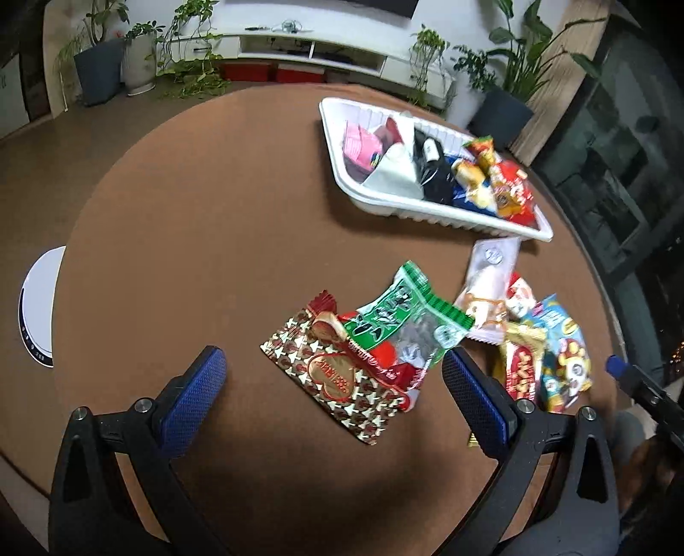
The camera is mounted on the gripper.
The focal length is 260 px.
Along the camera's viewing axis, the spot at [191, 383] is 83 mm out.
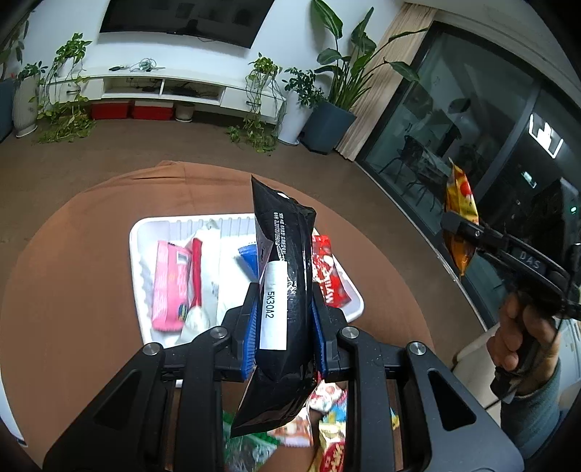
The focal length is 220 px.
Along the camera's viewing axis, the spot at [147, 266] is 231 mm out.
